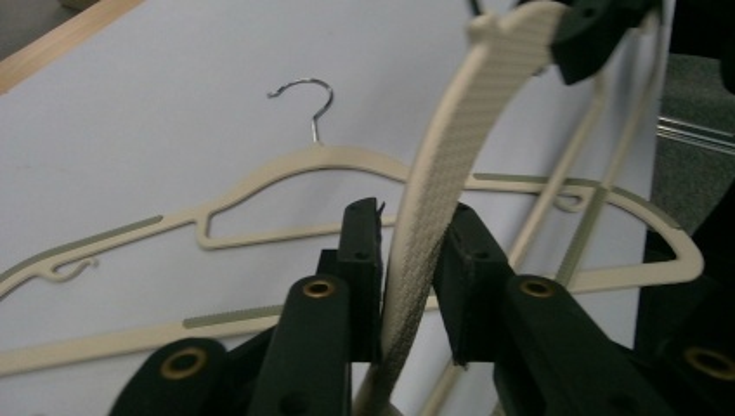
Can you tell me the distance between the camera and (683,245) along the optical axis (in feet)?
0.68

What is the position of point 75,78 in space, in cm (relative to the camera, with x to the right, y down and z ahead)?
(-26.0, -11.5, 33.2)

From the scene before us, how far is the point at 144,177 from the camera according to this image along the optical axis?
0.26 metres

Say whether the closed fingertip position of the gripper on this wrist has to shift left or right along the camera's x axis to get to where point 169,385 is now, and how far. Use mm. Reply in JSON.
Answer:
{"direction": "left", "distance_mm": 38}

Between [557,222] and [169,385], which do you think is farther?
[557,222]

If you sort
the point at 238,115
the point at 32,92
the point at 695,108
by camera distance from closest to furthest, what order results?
the point at 238,115 → the point at 32,92 → the point at 695,108

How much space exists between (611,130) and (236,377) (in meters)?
0.29

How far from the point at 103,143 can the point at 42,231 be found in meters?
0.08

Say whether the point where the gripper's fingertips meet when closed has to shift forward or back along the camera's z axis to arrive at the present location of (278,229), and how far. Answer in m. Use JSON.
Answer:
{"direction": "forward", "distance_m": 0.119}

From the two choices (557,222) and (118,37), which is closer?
(557,222)

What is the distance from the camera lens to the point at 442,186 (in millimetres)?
83

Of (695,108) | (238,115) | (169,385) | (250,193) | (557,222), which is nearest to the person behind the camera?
(169,385)

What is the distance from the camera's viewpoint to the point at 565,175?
24.2cm

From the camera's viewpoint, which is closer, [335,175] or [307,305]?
[307,305]

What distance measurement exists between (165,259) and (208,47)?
0.22 m

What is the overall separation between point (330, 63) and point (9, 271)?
26.5cm

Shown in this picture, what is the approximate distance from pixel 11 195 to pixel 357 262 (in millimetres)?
308

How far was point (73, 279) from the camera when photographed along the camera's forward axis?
22.2cm

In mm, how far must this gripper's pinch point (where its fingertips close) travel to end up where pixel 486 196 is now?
141

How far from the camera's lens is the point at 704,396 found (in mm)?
55

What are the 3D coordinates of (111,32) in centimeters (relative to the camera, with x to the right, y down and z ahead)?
(-25.5, -17.6, 37.2)

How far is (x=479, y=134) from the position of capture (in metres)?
0.09

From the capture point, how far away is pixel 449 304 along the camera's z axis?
8.5 centimetres

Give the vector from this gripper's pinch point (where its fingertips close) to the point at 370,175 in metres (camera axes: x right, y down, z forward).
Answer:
(-0.008, -0.029, 0.140)

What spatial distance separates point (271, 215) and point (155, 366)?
7.32 inches

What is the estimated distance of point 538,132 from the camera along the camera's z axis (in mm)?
265

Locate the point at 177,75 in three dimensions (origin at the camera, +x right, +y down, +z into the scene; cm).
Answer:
(-16.7, -11.6, 32.7)
